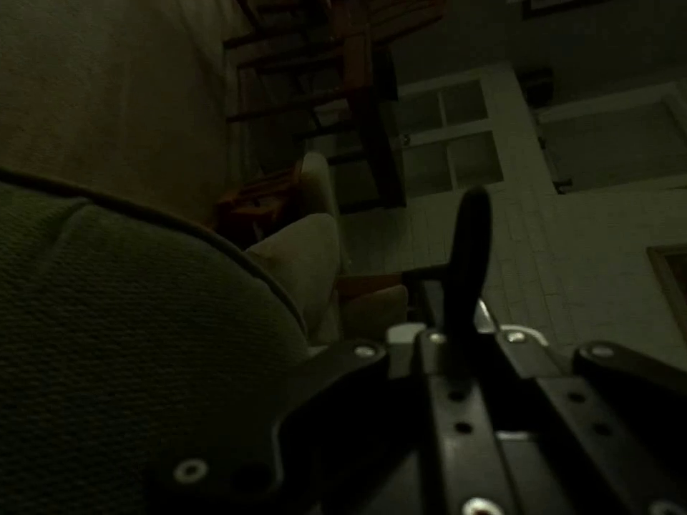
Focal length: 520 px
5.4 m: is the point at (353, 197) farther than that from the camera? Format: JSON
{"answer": false}
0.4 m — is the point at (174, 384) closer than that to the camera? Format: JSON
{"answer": true}
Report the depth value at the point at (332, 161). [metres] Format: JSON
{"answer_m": 2.48}
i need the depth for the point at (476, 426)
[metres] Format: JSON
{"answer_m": 0.09}
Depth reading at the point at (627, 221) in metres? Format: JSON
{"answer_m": 2.07}
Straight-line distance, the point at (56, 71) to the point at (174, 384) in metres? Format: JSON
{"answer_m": 1.12}
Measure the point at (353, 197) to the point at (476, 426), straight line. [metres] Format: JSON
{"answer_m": 2.27}
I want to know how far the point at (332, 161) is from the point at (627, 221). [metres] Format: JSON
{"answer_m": 1.29}
